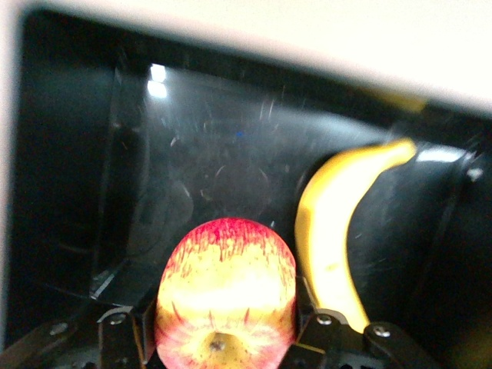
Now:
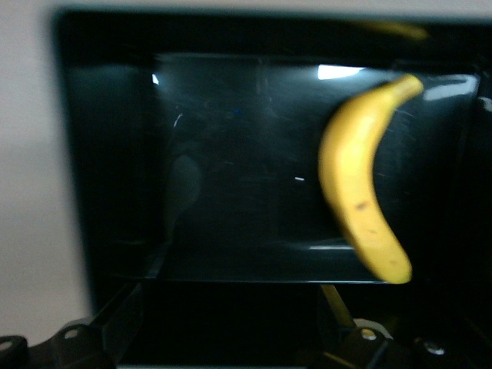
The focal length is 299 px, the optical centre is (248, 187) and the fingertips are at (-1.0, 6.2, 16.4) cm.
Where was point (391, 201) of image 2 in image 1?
[362, 266]
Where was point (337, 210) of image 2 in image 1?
[304, 267]
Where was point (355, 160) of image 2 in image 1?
[331, 217]
